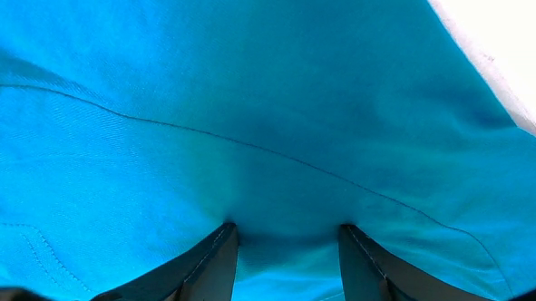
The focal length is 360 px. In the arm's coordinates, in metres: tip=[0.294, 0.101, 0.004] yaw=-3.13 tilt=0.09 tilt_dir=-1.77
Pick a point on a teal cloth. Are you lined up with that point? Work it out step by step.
Teal cloth: pixel (273, 100)
Going straight down, the gripper lands at: (287, 229)
Gap right in the picture ≈ -0.002 m
Gap up in the picture ≈ 0.062 m
Picture right, in the arm's axes = (cos(yaw), sin(yaw)) = (cos(-3.13), sin(-3.13)) = (-1.000, -0.012)
Picture up, in the arm's axes = (-sin(yaw), cos(yaw)) = (0.012, -1.000)
Move = gap right × picture right + gap up × picture up = -0.002 × (-1.000, -0.012) + 0.062 × (0.012, -1.000) = (0.003, -0.062) m
Target = tip + move = (0.294, 0.101) + (0.003, -0.062) = (0.297, 0.039) m
Length of the move = √(0.003² + (-0.062)²) = 0.062 m
Lined up (within 0.02 m)? 0.062 ≥ 0.02, so no
